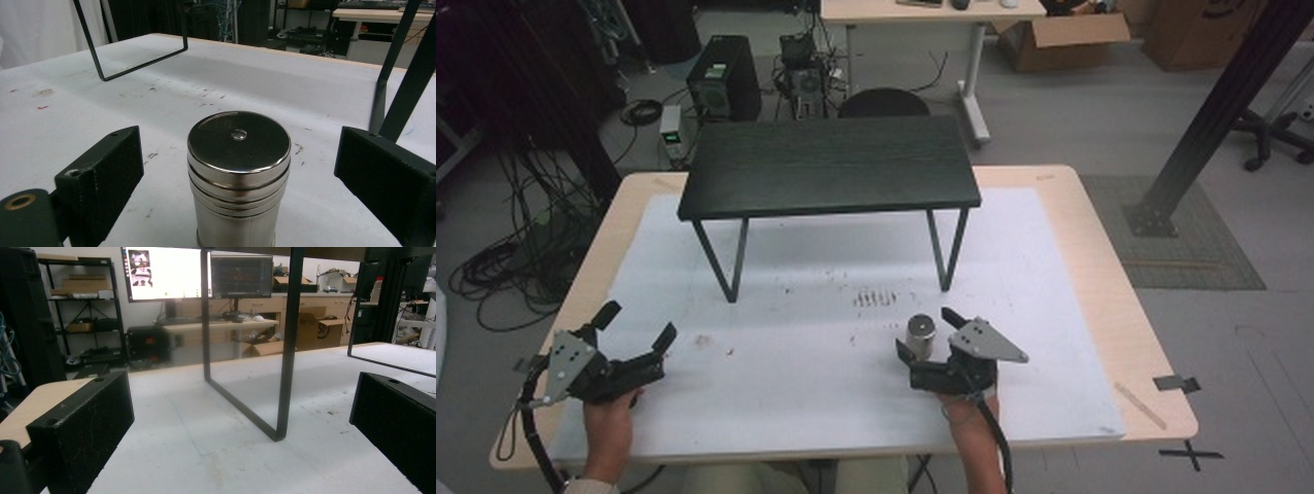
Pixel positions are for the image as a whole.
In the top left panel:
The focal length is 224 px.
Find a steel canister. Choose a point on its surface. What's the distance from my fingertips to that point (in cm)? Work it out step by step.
Where the fingertips would meet: at (235, 135), depth ~ 11.2 cm
Steel canister: at (238, 175), depth ~ 7.2 cm
Ahead = object depth - fingertip depth = 7.2 - 11.2 = -4.0 cm
Right of the fingertips ~ -0.2 cm
Down from the fingertips ~ 1.1 cm
Straight-line distance = sqrt(ahead**2 + right**2 + down**2) = sqrt((-4.0)**2 + (-0.2)**2 + 1.1**2) = 4.2 cm
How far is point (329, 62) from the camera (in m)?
0.387
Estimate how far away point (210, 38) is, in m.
2.080
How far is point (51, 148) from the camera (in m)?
0.211
